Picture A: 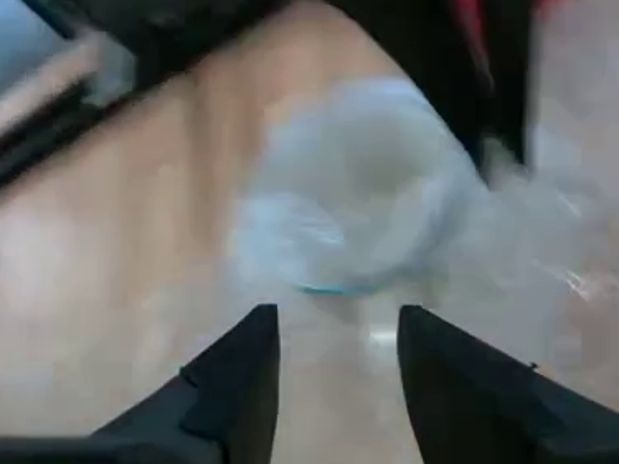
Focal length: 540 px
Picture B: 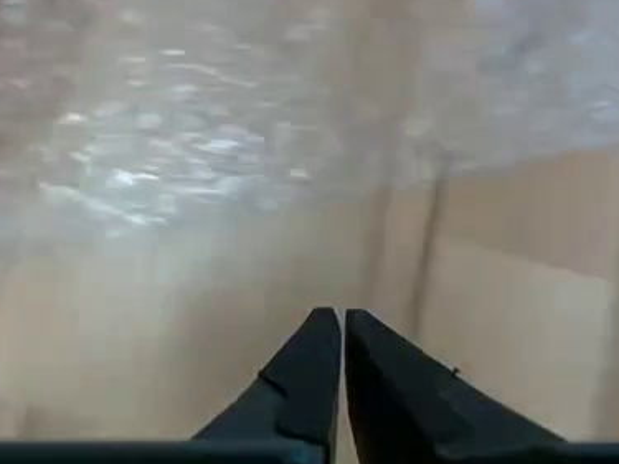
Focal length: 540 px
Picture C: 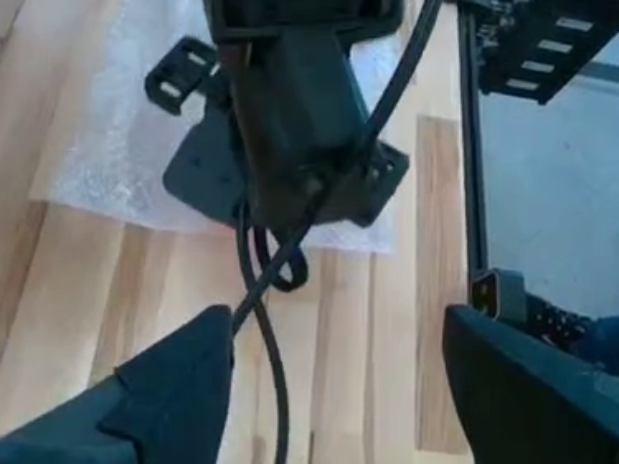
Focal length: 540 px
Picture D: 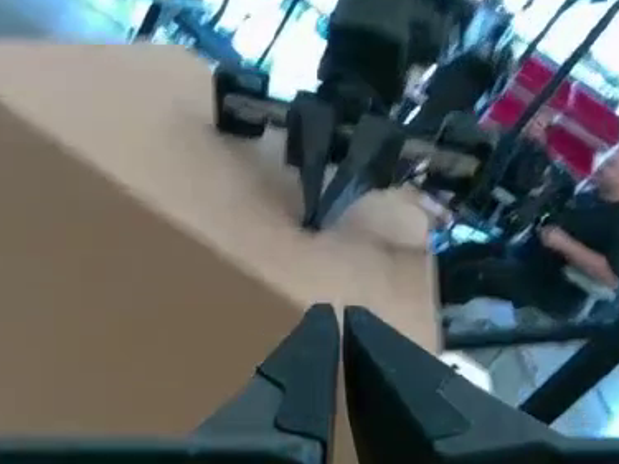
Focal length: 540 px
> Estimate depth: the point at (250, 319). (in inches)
9.0 inches
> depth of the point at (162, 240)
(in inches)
8.8 inches
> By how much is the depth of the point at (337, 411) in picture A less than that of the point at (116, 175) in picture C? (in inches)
8.1 inches
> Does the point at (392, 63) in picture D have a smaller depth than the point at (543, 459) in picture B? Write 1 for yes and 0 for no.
0
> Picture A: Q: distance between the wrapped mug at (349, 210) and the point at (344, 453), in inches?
5.6 inches
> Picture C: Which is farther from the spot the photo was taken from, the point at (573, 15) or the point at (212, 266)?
The point at (573, 15)
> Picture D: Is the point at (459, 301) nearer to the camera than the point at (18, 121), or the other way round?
The point at (18, 121)
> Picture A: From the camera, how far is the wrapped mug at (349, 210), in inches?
13.2 inches
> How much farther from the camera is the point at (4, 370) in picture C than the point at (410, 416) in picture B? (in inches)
13.4 inches
